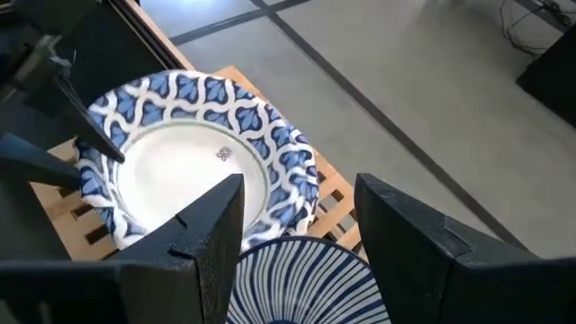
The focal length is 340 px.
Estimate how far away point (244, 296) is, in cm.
18.8
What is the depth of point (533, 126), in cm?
201.0
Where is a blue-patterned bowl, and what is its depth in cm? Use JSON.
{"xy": [195, 131], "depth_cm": 34.5}
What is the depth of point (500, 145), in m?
1.879
